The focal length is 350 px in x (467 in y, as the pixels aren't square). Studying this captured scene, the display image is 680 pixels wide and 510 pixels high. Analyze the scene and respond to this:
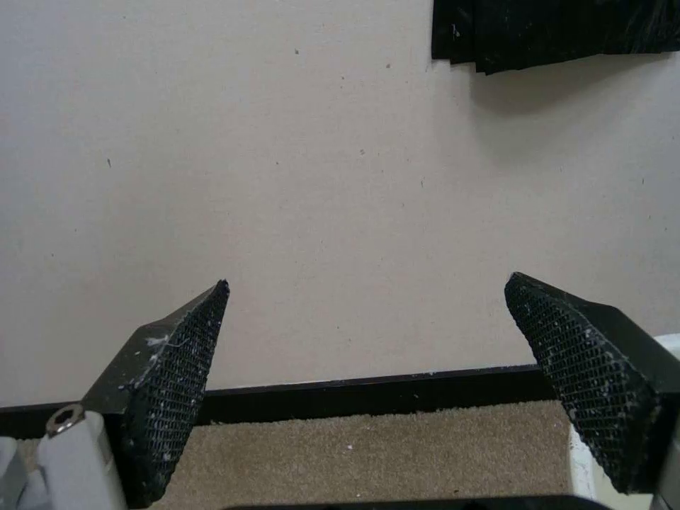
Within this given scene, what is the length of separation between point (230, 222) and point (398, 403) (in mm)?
342

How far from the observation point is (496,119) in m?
0.418

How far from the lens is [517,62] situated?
1.269ft

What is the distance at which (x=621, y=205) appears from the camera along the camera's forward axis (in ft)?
1.476

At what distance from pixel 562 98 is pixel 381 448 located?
434mm

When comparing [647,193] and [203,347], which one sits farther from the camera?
[647,193]

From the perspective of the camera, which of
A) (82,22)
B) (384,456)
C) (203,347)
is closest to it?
(203,347)

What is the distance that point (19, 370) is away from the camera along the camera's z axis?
0.570m

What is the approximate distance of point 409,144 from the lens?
1.412 feet

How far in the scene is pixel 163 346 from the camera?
9.0cm

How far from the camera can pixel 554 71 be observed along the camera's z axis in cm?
39.8

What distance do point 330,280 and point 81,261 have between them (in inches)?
14.30

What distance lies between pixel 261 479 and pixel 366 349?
0.708 feet

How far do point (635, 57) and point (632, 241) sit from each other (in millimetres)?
183

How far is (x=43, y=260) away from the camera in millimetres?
496

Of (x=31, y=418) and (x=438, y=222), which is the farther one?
(x=31, y=418)

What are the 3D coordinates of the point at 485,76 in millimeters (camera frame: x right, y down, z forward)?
(170, -161, 402)

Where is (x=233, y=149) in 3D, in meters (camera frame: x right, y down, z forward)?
(-0.136, -0.105, 0.438)

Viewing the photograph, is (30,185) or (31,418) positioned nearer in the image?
(30,185)

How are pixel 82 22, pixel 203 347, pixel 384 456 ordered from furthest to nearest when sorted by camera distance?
pixel 384 456 → pixel 82 22 → pixel 203 347

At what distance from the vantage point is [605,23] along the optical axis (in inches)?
14.19

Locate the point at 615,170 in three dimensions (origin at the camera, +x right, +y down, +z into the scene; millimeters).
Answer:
(350, -86, 435)

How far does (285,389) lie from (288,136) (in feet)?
1.008
